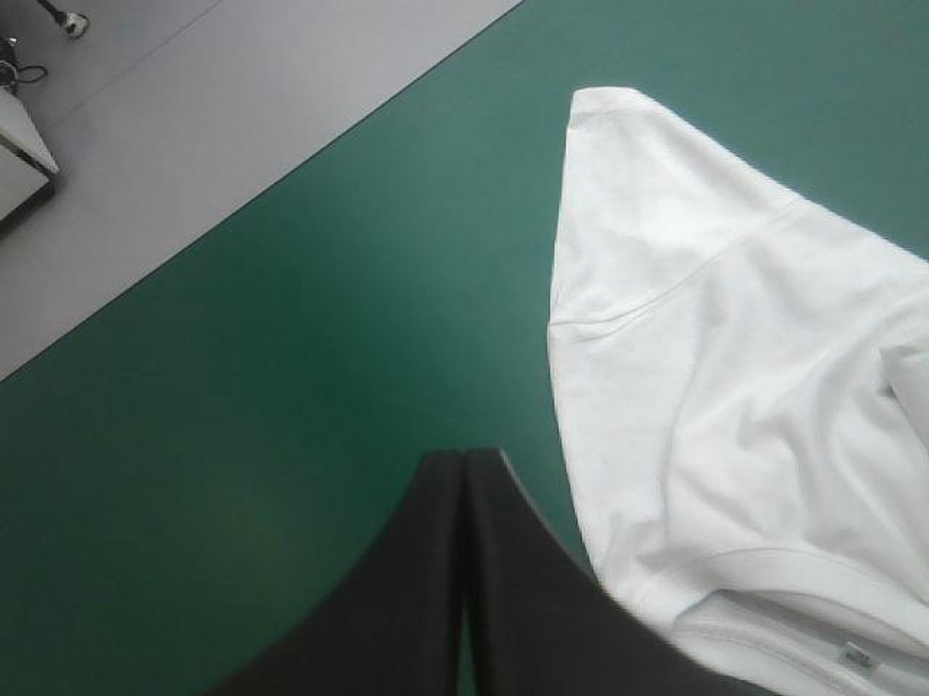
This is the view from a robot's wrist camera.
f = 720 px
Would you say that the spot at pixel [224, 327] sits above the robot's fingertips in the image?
Yes.

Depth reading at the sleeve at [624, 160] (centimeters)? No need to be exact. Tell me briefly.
I'd estimate 50 centimetres.

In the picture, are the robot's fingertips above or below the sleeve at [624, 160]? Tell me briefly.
The robot's fingertips appear below the sleeve at [624, 160] in the picture.

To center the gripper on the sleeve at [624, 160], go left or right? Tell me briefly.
Right, no doubt.

